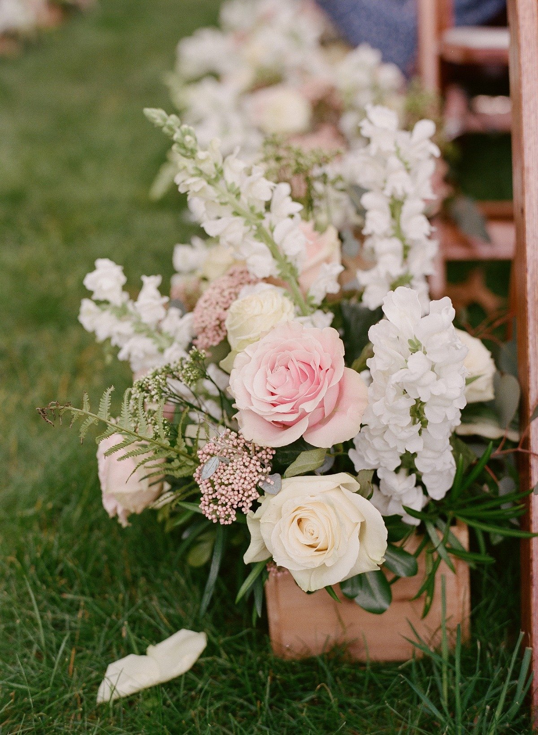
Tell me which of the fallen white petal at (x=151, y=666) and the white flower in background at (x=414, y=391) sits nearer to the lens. The white flower in background.
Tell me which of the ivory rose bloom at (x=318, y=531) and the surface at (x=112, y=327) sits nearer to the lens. The ivory rose bloom at (x=318, y=531).
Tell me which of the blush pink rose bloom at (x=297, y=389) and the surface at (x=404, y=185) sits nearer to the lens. The blush pink rose bloom at (x=297, y=389).
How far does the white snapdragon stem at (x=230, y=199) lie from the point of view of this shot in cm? 74.8 cm.
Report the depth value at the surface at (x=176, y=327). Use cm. 82.6 cm.
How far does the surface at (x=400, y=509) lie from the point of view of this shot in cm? 73.7 cm.
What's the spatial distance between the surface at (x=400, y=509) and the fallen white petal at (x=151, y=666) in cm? 22.2 cm.
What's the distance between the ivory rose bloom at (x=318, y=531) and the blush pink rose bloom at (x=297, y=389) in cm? 9.2 cm.
